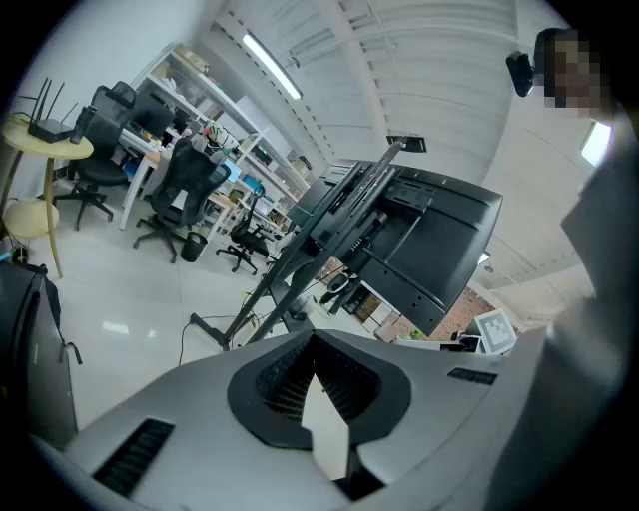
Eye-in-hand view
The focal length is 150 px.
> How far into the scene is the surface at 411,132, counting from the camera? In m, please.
1.54
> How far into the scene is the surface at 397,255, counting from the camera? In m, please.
0.57
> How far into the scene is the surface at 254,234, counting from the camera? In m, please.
2.05
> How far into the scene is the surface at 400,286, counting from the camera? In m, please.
0.50
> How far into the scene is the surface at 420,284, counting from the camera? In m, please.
0.48
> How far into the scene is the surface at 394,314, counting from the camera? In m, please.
3.27
